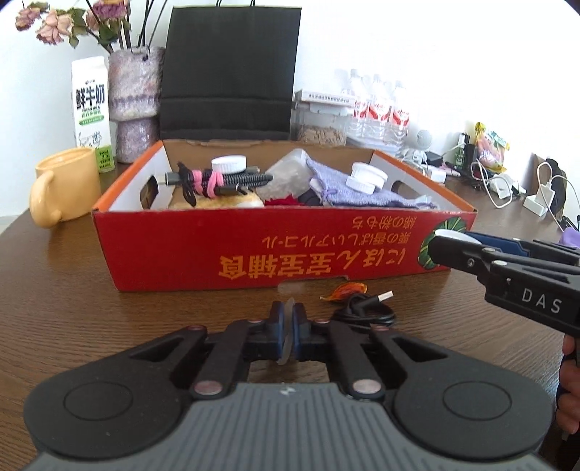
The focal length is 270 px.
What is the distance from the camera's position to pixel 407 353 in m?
0.077

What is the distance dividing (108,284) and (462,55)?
3.146 ft

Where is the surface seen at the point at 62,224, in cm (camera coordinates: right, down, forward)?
(-28.8, -2.2, 25.6)

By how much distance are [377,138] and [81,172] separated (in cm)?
60.3

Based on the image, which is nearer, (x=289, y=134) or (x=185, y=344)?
(x=185, y=344)

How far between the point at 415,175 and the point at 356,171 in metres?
0.100

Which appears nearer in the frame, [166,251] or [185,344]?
[185,344]

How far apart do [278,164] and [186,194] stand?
0.146 metres

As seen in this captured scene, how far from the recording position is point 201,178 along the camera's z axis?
0.665 ft

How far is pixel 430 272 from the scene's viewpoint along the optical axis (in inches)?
9.77

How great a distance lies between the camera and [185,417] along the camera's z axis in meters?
0.046

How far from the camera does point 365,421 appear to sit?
4.6 cm

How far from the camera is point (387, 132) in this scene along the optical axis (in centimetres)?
59.8

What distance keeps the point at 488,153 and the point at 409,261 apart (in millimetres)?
772

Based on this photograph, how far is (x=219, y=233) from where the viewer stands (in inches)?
6.69

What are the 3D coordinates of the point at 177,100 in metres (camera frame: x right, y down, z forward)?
(-0.210, -0.268, 0.431)

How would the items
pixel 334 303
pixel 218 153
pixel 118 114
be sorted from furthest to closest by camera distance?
pixel 118 114
pixel 218 153
pixel 334 303

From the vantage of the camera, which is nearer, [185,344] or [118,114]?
[185,344]

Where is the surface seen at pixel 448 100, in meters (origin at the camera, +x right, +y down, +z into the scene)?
(0.469, -0.417, 0.613)

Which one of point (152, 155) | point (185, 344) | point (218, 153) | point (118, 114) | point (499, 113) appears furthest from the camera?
point (499, 113)

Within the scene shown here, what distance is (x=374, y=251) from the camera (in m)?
0.210

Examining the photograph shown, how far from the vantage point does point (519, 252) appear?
5.53 inches

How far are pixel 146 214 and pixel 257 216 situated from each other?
0.071 meters
